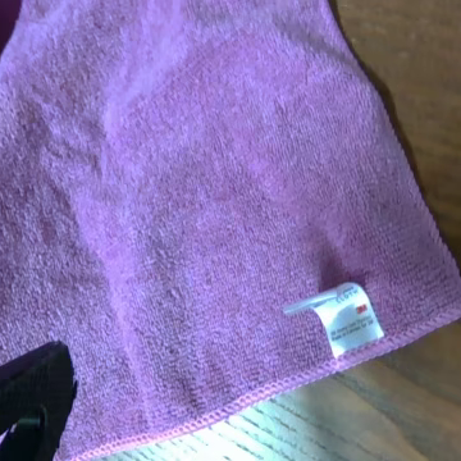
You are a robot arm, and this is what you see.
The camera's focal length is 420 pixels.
### Does the purple cloth at column 174, row 187 lie to the left of the claw here?
Yes.

### Which sideways direction should the gripper take to stay clear of the white tag?
Left.

### Considering only the image's vertical axis, to reach the purple cloth at column 174, row 187, which way does the white tag need to move?
Up.

